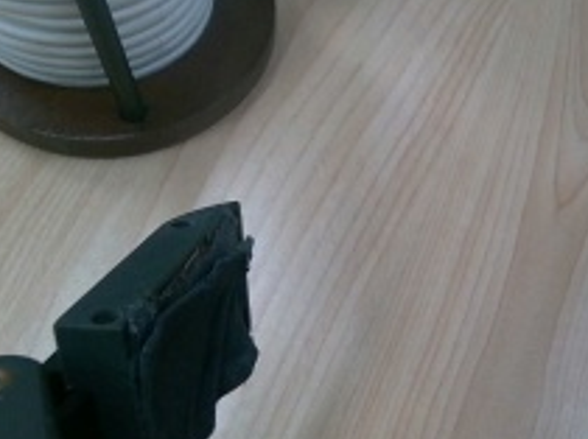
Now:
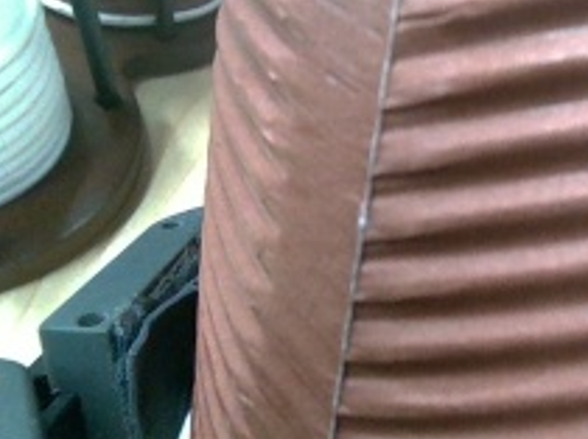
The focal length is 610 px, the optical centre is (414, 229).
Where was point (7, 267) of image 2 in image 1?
[157, 130]
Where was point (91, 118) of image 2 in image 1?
out of view
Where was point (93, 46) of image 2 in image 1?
out of view
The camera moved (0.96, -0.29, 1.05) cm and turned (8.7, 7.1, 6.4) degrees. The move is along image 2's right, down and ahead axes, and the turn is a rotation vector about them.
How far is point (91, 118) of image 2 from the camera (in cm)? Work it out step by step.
Same point in image 1: out of view, so can't triangulate
Depth by eye ≈ 19.7 cm
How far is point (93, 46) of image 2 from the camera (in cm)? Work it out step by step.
Same point in image 1: out of view, so can't triangulate
Depth by eye ≈ 18.3 cm
